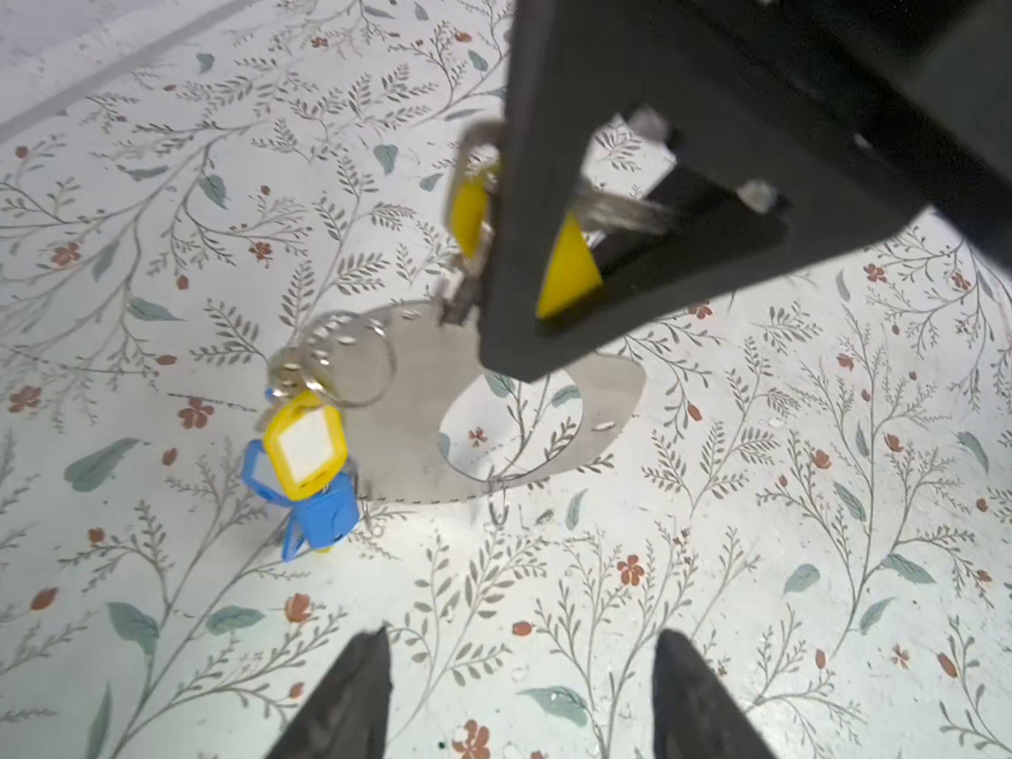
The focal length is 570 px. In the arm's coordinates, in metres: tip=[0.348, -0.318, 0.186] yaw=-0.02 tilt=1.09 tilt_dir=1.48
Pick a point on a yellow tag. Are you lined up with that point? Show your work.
Yellow tag: pixel (575, 274)
Where the gripper would land if lowered vertically: (449, 731)
Offset right in the picture: about 0.010 m
Offset up in the picture: about 0.062 m
Picture right, in the arm's axes = (cos(yaw), sin(yaw)) = (cos(-0.02), sin(-0.02)) = (1.000, -0.020)
Picture up, in the arm's axes = (-sin(yaw), cos(yaw)) = (0.020, 1.000)
Move = offset right * picture right + offset up * picture up = 0.010 * (1.000, -0.020) + 0.062 * (0.020, 1.000) = (0.011, 0.062) m
New position = tip + move = (0.348, -0.318) + (0.011, 0.062) = (0.359, -0.256) m
Distance to move = sqrt(0.011^2 + 0.062^2) = 0.063 m
Lined up (within 0.02 m)? 0.063 >= 0.02, so no
